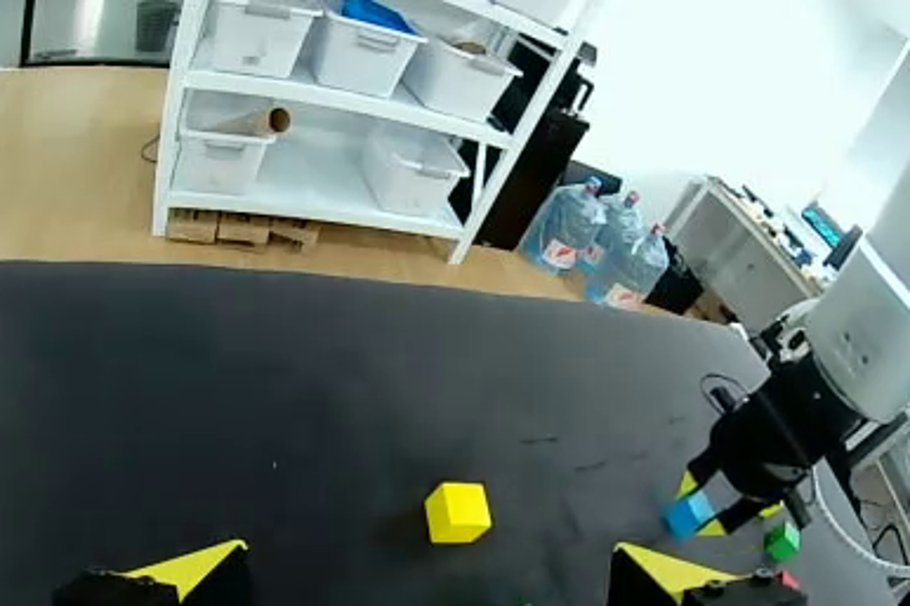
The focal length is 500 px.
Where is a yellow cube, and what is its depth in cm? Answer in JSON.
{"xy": [460, 505], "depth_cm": 30.1}
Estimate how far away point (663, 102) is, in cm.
207.8
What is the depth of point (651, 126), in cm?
217.9
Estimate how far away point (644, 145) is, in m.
2.26
